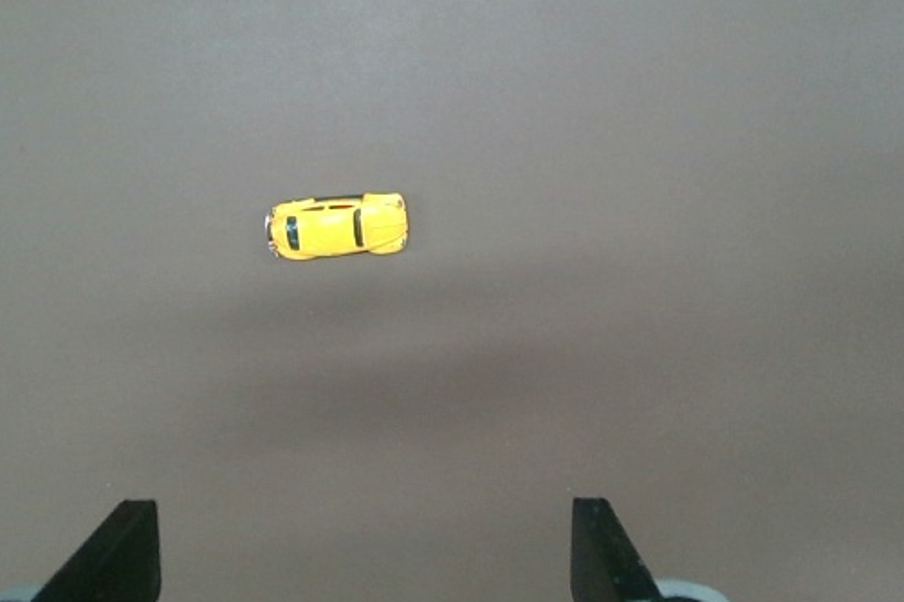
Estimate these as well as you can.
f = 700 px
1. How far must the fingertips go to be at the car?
I'd put it at 0.381 metres.
